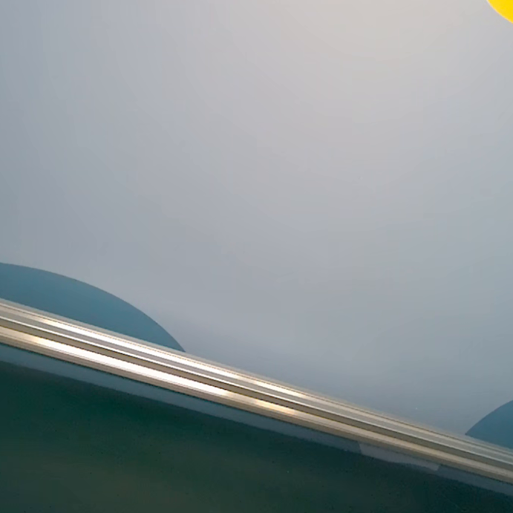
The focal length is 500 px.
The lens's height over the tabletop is 41.2 centimeters.
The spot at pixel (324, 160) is 30.8 centimeters above the tabletop.
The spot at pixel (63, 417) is 0.0 centimeters above the tabletop.
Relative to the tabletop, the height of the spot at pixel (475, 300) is 23.2 centimeters.
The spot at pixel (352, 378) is 9.3 centimeters above the tabletop.
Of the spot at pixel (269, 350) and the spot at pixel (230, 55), the spot at pixel (269, 350) is lower.
